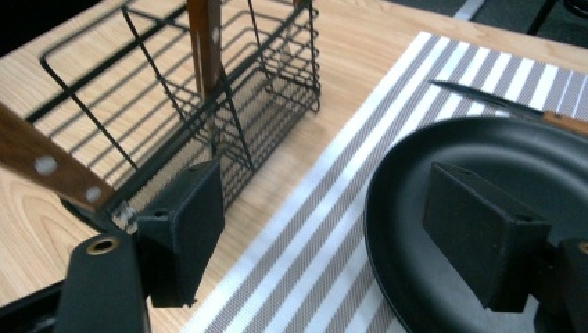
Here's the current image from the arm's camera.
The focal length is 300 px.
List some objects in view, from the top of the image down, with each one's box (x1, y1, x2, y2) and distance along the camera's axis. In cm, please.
knife with wooden handle: [187, 0, 223, 100], 12.9 cm
striped placemat: [184, 32, 588, 332], 22.9 cm
knife with wooden handle: [430, 80, 588, 136], 26.8 cm
knife with wooden handle: [0, 103, 114, 211], 9.3 cm
black plate: [365, 118, 588, 333], 24.1 cm

